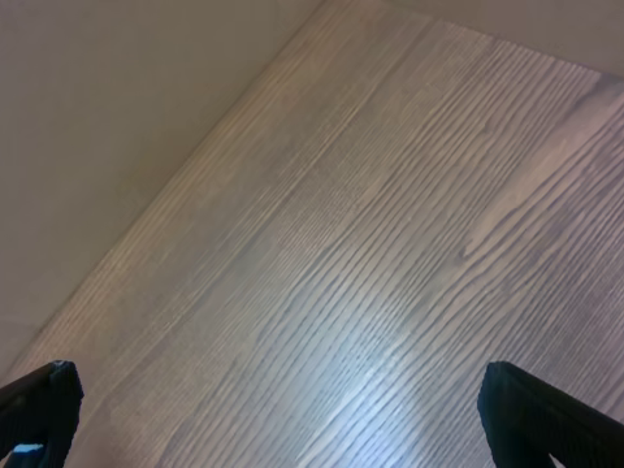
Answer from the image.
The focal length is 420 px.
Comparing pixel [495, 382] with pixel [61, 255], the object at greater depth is pixel [61, 255].
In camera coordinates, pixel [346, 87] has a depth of 22.1 in.
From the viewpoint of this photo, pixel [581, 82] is 18.9 in away.
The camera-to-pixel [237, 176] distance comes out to 22.0 in.
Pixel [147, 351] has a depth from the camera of 19.9 in.
